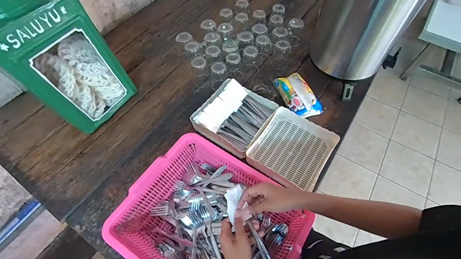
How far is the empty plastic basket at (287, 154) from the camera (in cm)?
67.2
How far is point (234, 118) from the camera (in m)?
0.693
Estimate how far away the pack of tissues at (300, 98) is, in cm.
77.4
